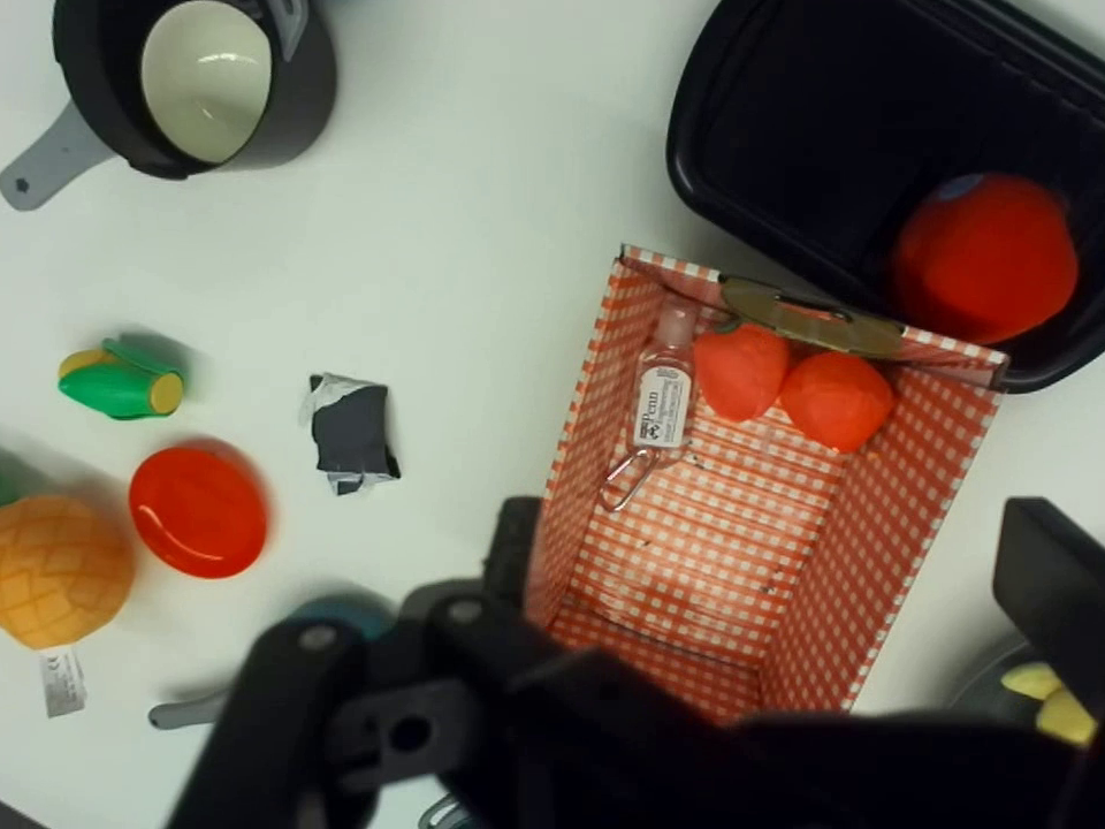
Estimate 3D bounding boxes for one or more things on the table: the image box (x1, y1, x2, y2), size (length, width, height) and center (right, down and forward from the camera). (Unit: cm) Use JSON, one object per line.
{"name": "red oval object", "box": [129, 447, 268, 579], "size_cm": [9.1, 8.2, 1.7], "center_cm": [-23.1, 6.3, 57.5]}

